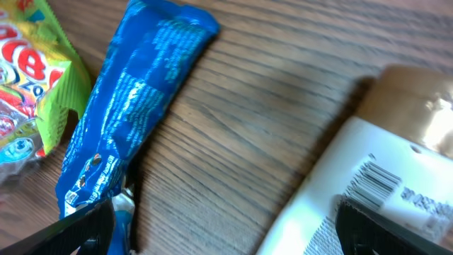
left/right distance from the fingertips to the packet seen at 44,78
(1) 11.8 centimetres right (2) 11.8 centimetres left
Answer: 2
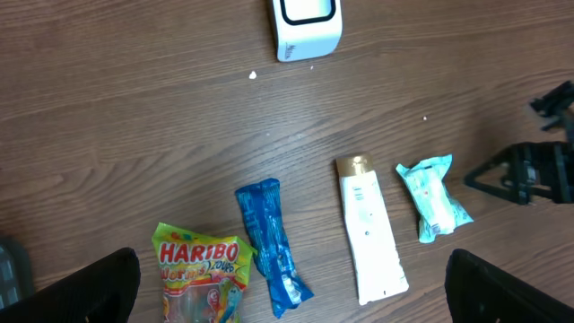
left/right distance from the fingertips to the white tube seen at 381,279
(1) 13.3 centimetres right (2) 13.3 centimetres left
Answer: 1
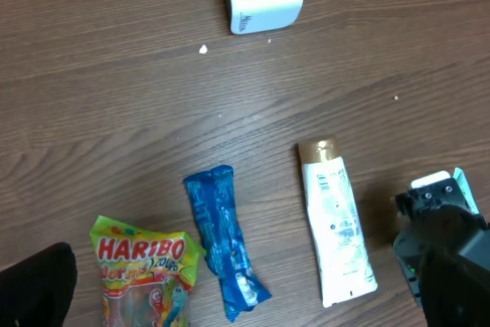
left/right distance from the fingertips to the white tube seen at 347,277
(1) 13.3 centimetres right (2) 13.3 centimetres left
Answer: 1
